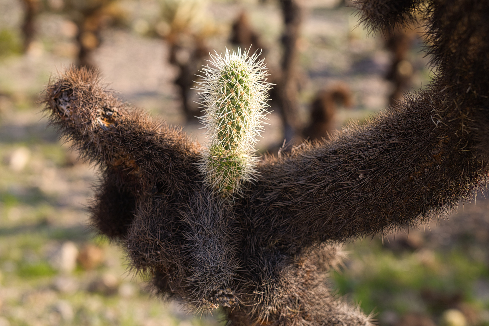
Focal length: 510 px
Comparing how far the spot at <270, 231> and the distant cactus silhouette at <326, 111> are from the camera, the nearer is the spot at <270, 231>.
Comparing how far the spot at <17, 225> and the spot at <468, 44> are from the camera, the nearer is the spot at <468, 44>.
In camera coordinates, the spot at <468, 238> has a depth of 1.64 m.
